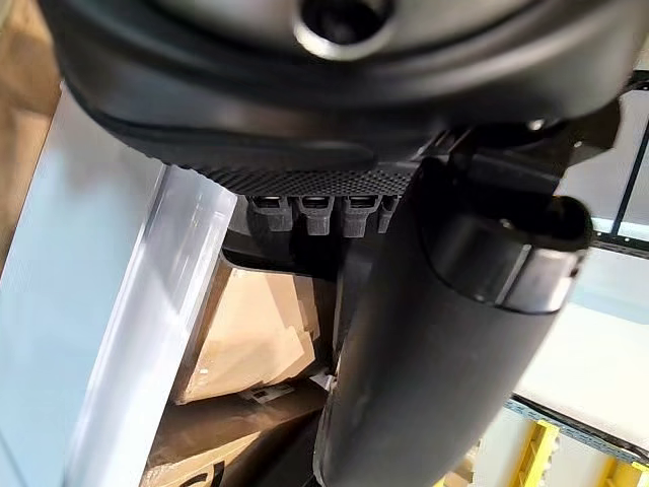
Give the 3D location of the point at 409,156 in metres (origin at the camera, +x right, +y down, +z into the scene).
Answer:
(0.014, -0.020, 0.062)

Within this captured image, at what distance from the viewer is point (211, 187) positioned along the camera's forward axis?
0.15 meters

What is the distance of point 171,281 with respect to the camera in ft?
0.51

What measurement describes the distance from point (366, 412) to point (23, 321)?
19.7 centimetres

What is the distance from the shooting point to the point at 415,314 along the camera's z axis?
6.7 centimetres

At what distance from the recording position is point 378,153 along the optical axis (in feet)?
0.20

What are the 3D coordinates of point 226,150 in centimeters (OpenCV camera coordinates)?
(-2.2, -2.1, 6.2)

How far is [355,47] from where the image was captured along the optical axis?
4.5cm

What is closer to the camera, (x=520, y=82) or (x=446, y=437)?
(x=520, y=82)

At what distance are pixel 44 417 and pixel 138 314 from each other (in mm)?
78

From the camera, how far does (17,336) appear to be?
0.17m

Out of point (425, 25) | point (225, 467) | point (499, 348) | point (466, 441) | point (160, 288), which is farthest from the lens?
point (225, 467)

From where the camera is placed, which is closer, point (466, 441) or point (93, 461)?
point (466, 441)

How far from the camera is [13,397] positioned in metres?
0.16

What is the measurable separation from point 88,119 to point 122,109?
190 millimetres

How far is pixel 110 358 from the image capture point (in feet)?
0.51

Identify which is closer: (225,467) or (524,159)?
(524,159)

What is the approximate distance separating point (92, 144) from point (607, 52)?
9.38 inches

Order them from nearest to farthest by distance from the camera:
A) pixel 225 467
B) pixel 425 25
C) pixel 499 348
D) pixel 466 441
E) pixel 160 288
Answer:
pixel 425 25
pixel 499 348
pixel 466 441
pixel 160 288
pixel 225 467

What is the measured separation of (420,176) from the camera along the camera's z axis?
62mm

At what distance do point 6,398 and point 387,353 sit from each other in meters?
0.22

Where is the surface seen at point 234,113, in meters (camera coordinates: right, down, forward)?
(-0.018, -0.025, 0.054)

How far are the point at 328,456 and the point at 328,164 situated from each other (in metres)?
0.09
